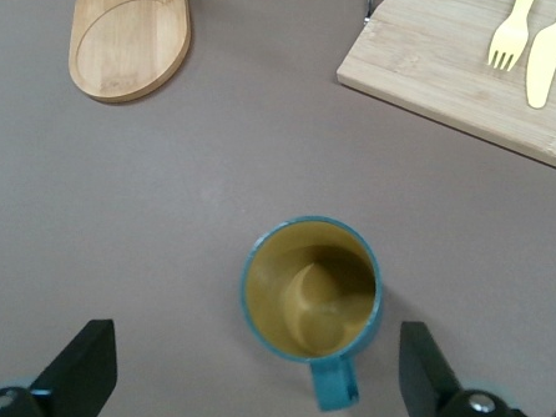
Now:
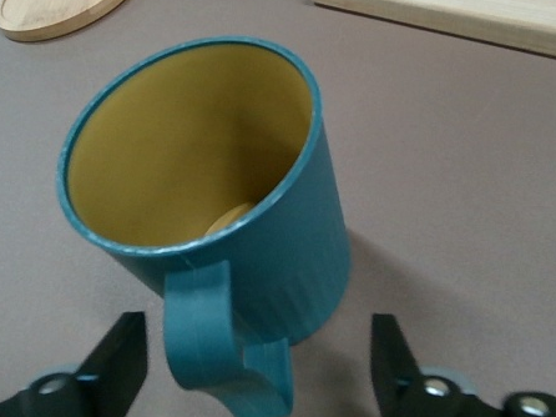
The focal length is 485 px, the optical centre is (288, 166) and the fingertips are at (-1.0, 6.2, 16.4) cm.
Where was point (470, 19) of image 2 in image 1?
[457, 121]
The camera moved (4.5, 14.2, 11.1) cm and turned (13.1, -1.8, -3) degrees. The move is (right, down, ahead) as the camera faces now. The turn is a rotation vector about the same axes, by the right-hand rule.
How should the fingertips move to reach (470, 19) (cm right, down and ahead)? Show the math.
Same point in image 1: (457, 121)
Lens distortion: small
Without the rotation = (457, 121) rotated by (-13.1, 1.8, 3) degrees = (475, 242)
Parallax in y = 242 - 19 = 223 px
Pixels from centre = 242 - 166 = 76 px
Depth = (focal length * move down - pixels from centre * move ahead) / parallax = (485 * 14.2 - 76 * 11.1) / 223 = (6887 - 843.6) / 223 = 6043.4 / 223 = 27.1 cm
Right of the camera: about 10.3 cm
Down from the camera: about -8.3 cm
From the fingertips = (right, down, depth) - fingertips = (10.3, -8.3, 27.1) - (-1.0, 6.2, 16.4) = (11.3, -14.5, 10.7) cm
Between the fingers? no
